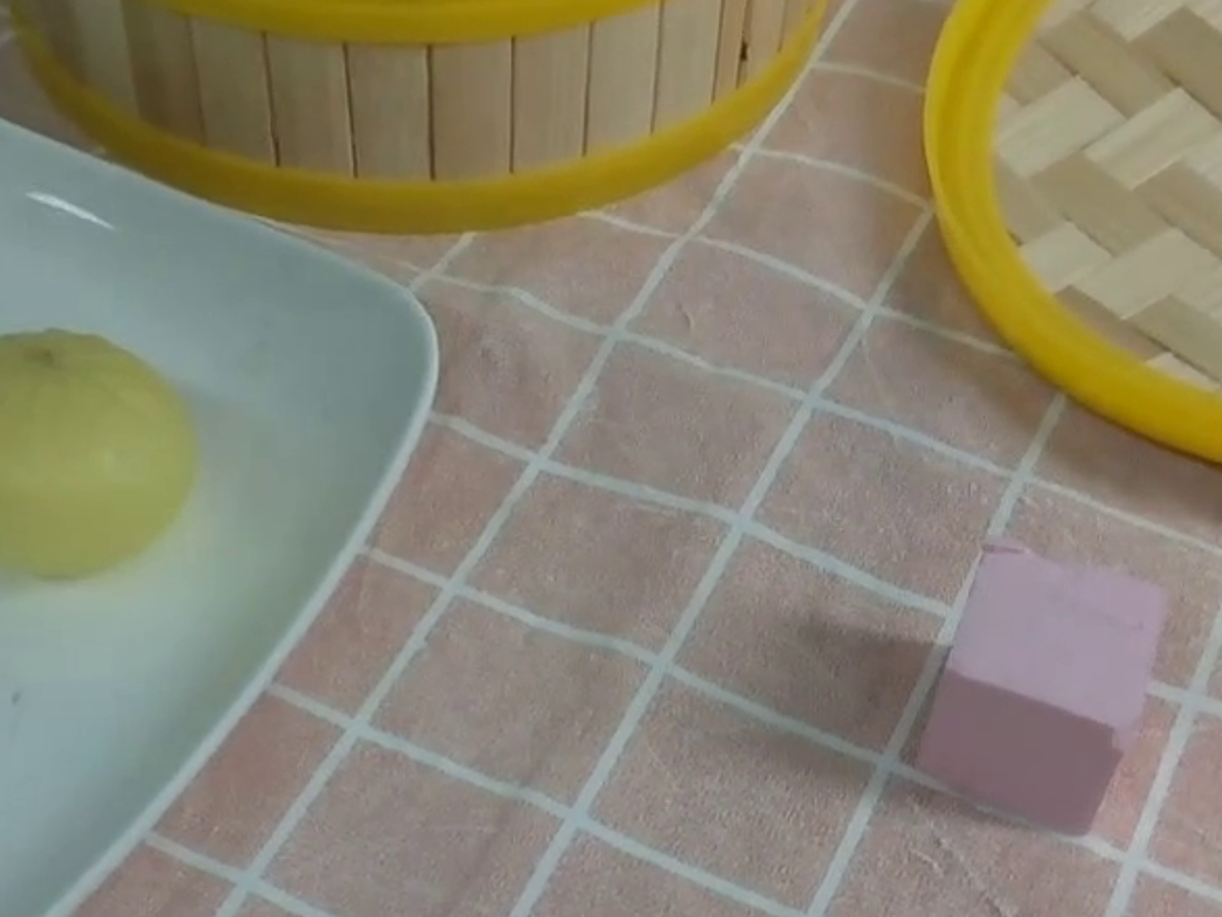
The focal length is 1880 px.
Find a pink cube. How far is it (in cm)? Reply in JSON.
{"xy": [1046, 680], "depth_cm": 33.3}
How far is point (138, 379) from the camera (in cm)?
37.1
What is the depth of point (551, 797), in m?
0.361
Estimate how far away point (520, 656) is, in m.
0.381
